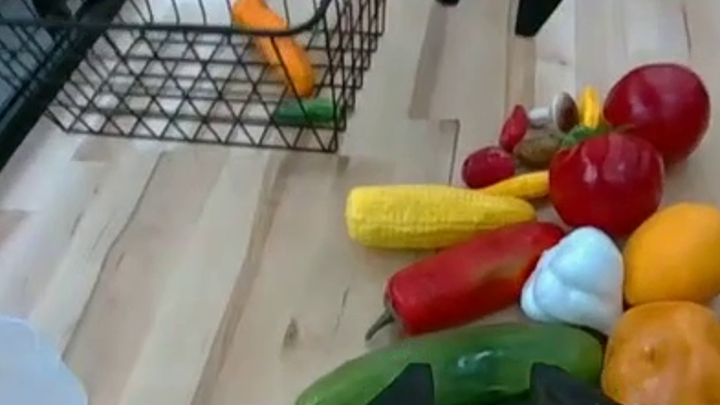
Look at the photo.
To place the yellow vegetable near 686,244 at the long red pepper near 462,284, the robot would have to move it horizontally to the left in the image.
Relative to the green cucumber near 482,358, the yellow vegetable near 686,244 is on the right in the image.
The yellow corn cob near 400,215 sits, compared with the yellow vegetable near 686,244, to the left in the photo.
Sliding the yellow vegetable near 686,244 over to the green cucumber near 482,358 would move it in the image in this vertical direction: down.
Sliding the green cucumber near 482,358 over to the long red pepper near 462,284 would move it in the image in this vertical direction: up.
